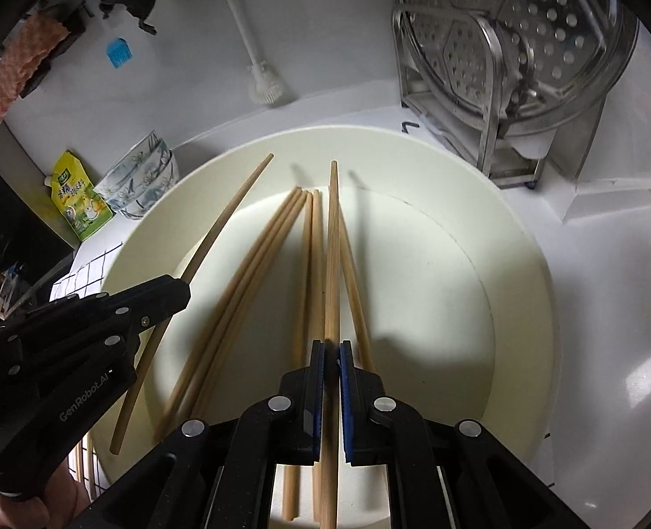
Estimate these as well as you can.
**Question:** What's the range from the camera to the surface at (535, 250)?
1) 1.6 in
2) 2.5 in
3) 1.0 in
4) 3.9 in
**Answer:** 4

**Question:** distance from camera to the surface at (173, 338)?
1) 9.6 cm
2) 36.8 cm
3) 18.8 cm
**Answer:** 3

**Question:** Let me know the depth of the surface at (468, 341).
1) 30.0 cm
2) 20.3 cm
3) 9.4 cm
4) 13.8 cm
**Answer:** 4

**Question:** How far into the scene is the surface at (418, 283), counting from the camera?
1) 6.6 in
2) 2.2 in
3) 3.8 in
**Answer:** 1

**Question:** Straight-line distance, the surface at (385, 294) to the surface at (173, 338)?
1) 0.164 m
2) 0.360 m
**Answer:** 1

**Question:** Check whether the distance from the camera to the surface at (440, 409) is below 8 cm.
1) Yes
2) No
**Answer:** 2

